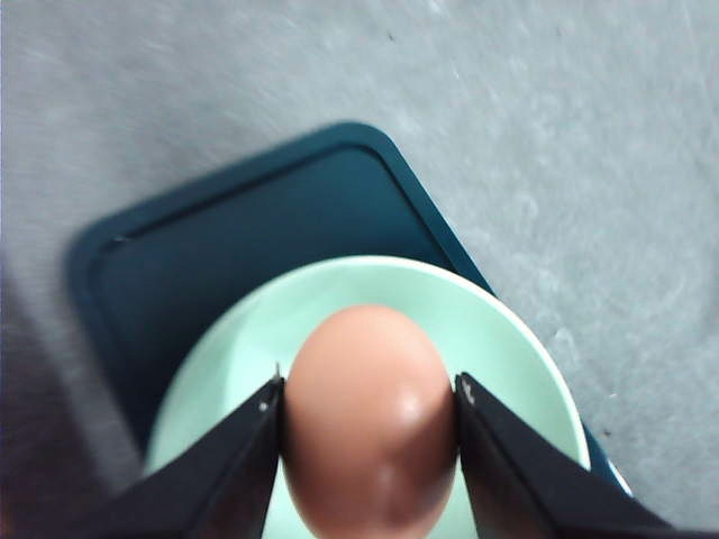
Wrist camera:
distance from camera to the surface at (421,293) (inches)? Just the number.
7.5
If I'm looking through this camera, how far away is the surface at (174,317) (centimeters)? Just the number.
22.2
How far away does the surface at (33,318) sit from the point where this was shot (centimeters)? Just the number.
21.5
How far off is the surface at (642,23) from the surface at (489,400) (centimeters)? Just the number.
32.7
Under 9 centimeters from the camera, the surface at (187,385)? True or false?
false
